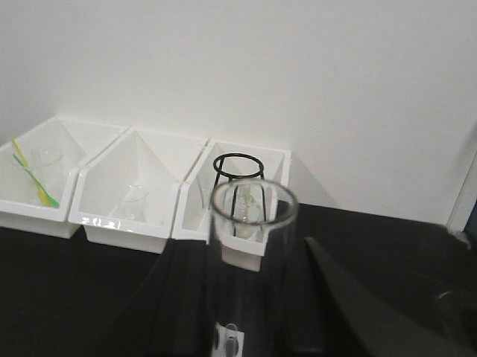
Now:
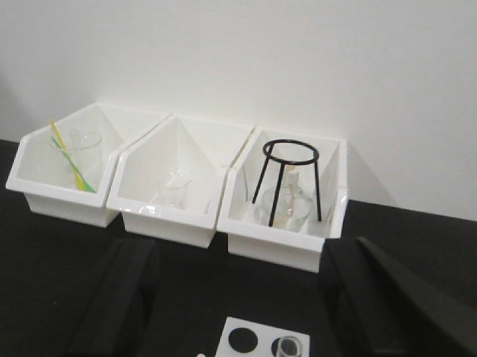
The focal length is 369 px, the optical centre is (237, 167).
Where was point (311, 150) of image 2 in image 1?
[257, 163]
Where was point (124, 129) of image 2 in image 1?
[85, 142]
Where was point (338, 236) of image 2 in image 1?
hidden
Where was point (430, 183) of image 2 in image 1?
[365, 187]
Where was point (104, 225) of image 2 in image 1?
[68, 237]
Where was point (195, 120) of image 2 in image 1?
[153, 133]
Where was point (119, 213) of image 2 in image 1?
[81, 226]
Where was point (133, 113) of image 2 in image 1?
[94, 127]
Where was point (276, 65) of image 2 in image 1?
[226, 83]
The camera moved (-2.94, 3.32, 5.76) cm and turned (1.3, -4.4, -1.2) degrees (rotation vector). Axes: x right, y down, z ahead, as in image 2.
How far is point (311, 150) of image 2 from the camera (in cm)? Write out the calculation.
In image 1: (257, 163)
Lens distortion: small
Corrected for the turn = (257, 163) rotated by (-1.3, 4.4, 1.2) degrees = (286, 172)
Shift in x = 286 - 311 = -25 px
Pixels from centre = 286 - 237 = 49 px
Depth = (focal length · move right - pixels from centre · move ahead) / shift = (369 · (-2.94) - 49 · 5.76) / (-25) = (-1084.86 - 282.24) / (-25) = -1367.1 / (-25) = 54.7 cm
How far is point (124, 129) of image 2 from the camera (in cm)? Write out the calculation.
In image 1: (85, 142)
Lens distortion: small
Corrected for the turn = (85, 142) rotated by (-1.3, 4.4, 1.2) degrees = (118, 148)
Shift in y = 148 - 129 = 19 px
Pixels from centre = 148 - 167 = -19 px
Depth = (focal length · move down - pixels from centre · move ahead) / shift = (369 · 3.32 - (-19) · 5.76) / 19 = (1225.08 - (-109.44)) / 19 = 1334.52 / 19 = 70.2 cm
